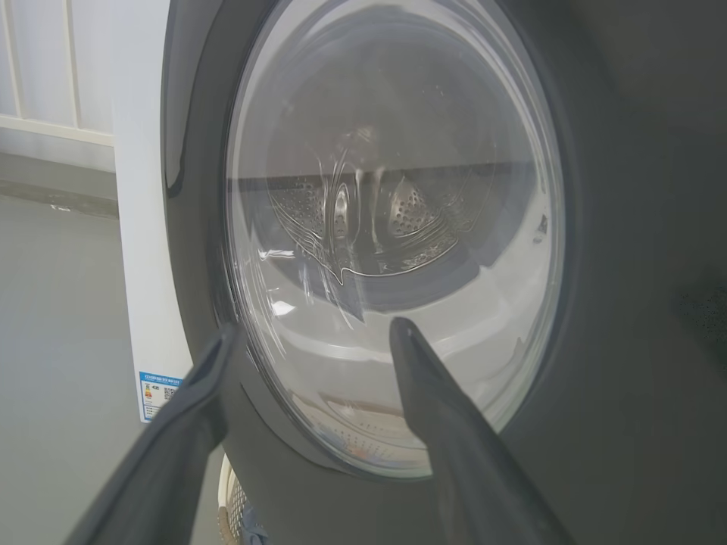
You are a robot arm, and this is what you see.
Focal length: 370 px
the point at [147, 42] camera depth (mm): 310
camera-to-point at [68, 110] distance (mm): 924
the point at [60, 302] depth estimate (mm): 726
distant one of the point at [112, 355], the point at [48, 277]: point at [48, 277]
